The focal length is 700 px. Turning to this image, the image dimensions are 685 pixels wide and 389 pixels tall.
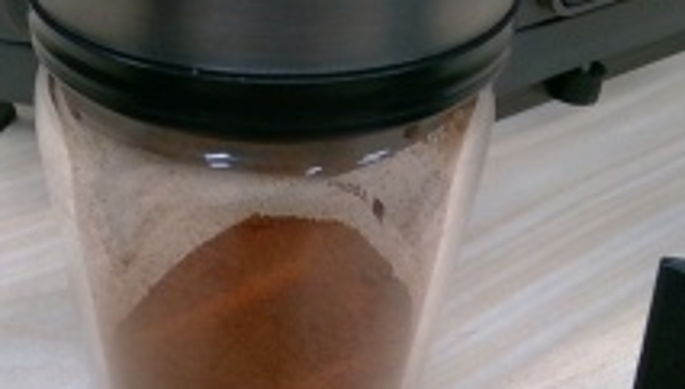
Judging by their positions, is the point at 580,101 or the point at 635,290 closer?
the point at 635,290

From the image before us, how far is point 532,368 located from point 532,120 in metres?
0.12

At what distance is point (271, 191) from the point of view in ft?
0.27

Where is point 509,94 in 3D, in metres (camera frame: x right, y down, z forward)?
(0.062, -0.037, 0.282)

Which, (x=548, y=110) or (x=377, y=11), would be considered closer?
(x=377, y=11)

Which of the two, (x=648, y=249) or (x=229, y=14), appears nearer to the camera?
(x=229, y=14)

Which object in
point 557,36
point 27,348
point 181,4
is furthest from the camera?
point 557,36

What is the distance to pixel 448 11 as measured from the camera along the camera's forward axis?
0.253 feet

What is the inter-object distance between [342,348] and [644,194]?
6.42 inches

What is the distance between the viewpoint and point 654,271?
0.671ft

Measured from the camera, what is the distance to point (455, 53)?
0.08m

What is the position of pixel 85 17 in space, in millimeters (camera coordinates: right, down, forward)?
(-28, -19, 73)

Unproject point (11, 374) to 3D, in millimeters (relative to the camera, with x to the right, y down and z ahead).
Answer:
(-78, 43, 153)

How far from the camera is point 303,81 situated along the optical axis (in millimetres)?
74

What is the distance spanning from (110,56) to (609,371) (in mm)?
145

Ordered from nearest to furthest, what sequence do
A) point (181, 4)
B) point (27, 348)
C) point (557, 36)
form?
point (181, 4) < point (27, 348) < point (557, 36)

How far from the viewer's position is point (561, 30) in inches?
10.03

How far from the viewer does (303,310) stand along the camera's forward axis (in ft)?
0.31

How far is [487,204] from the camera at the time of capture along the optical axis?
22.2 cm

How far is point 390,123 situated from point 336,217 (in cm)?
1.3

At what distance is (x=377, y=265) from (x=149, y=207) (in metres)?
0.03

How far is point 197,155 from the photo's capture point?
3.10 inches

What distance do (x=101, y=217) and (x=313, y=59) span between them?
37 millimetres
